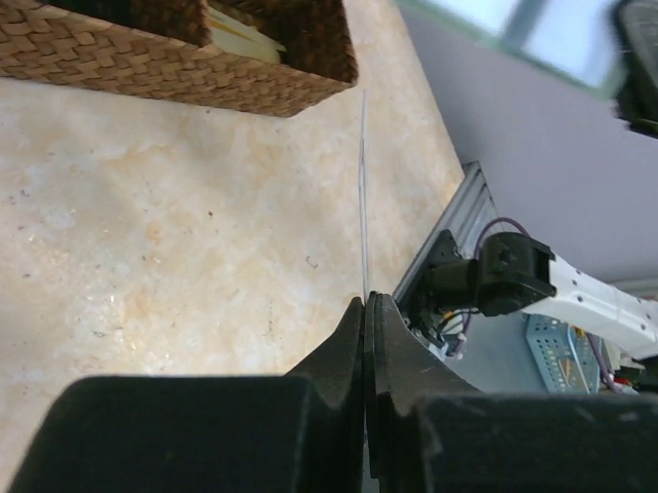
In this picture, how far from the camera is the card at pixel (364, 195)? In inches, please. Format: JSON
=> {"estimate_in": 19.7}
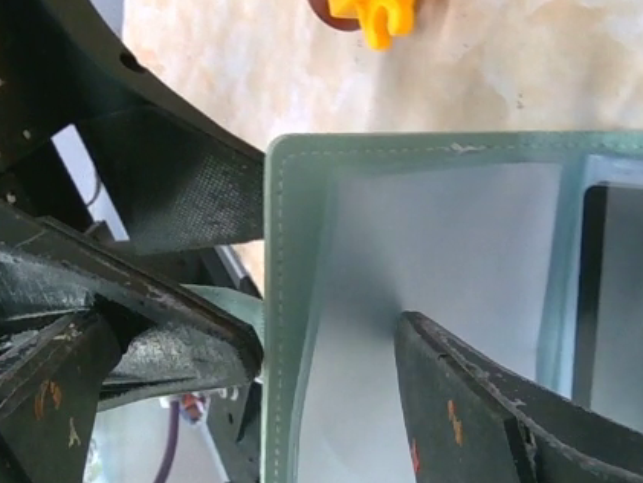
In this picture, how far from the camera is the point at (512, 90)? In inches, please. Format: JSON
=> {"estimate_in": 7.0}
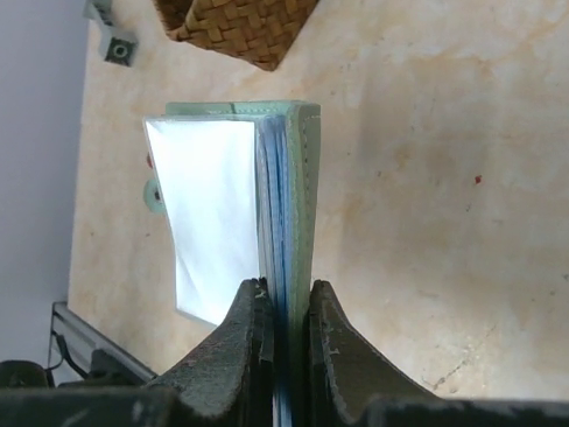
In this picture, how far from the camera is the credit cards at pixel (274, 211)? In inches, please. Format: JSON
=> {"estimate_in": 4.5}
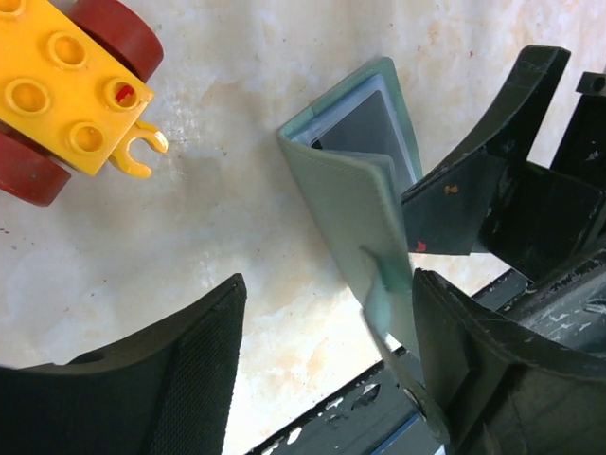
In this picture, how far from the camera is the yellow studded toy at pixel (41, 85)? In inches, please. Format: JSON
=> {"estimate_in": 4.2}
